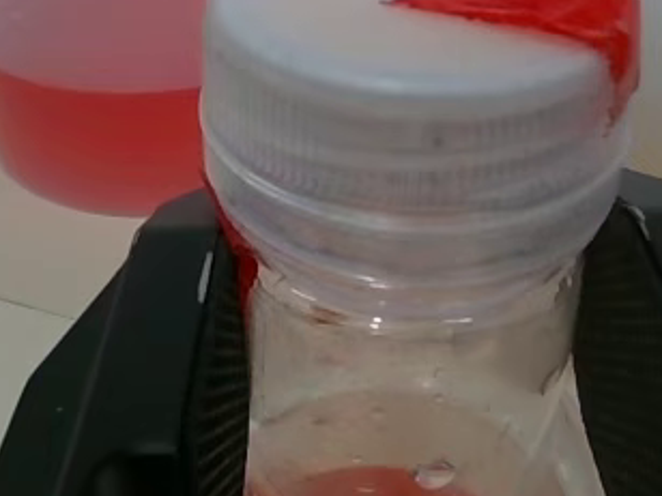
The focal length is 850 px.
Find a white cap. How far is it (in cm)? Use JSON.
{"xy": [392, 147], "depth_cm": 6.0}
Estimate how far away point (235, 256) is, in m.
0.07
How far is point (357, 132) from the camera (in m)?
0.06
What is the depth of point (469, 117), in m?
0.06
